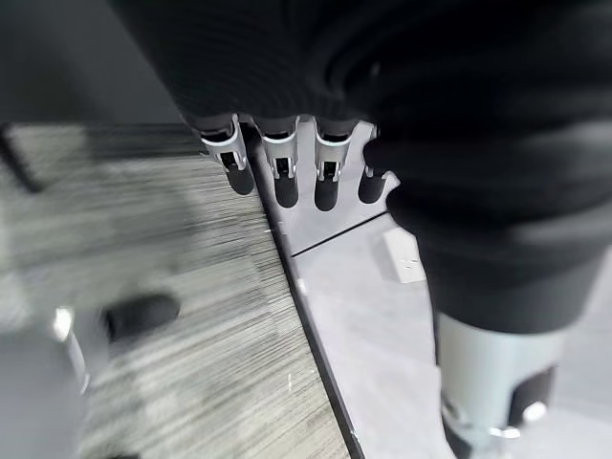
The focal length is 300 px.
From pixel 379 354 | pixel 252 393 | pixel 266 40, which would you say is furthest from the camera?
pixel 252 393

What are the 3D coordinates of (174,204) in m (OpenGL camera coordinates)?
(-0.315, 0.098, -0.685)

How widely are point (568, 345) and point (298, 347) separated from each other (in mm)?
571

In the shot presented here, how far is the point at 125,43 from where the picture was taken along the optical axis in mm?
252

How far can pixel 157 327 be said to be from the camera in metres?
0.61

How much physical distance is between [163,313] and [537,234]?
0.66 meters

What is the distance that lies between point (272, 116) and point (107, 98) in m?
0.31

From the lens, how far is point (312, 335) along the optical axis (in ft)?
2.45

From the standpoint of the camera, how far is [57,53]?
23.9cm

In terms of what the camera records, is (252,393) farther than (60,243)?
Yes

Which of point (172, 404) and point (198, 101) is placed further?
point (172, 404)

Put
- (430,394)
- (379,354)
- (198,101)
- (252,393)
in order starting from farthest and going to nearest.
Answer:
(252,393) → (379,354) → (430,394) → (198,101)

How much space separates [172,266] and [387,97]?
0.67m

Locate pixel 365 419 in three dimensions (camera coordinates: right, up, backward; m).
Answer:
(0.115, -0.375, -0.655)

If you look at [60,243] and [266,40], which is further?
[60,243]

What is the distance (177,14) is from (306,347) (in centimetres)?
79.6

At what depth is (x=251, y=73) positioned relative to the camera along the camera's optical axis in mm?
73

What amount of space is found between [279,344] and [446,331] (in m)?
0.70

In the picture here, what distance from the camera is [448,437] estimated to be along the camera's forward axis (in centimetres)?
11.6

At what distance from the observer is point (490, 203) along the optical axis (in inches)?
2.53

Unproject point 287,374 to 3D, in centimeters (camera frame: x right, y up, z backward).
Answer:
(-6.4, -31.8, -74.9)

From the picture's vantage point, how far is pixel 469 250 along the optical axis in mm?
72

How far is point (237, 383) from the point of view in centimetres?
67.5
